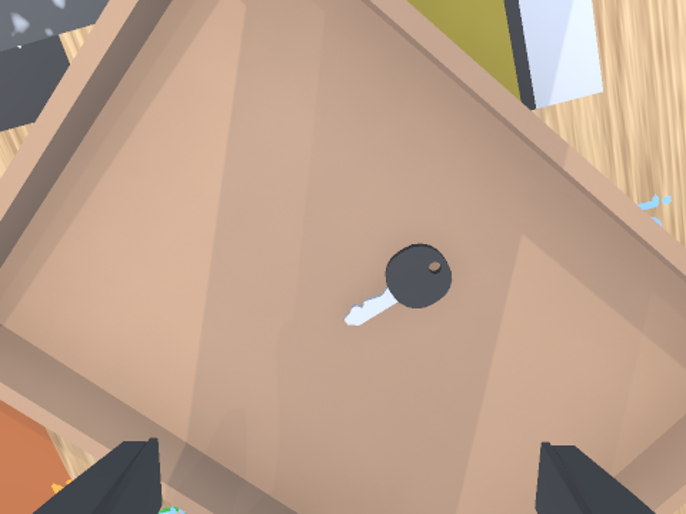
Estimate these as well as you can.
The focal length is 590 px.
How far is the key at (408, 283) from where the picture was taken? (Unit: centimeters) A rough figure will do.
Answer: 19
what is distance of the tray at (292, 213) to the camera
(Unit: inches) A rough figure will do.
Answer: 7
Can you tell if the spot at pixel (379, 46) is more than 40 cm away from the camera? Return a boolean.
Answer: False
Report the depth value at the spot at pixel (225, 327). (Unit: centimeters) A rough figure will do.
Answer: 20
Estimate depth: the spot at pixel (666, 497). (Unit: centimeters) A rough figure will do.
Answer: 19
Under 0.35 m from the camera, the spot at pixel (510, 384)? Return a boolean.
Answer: True
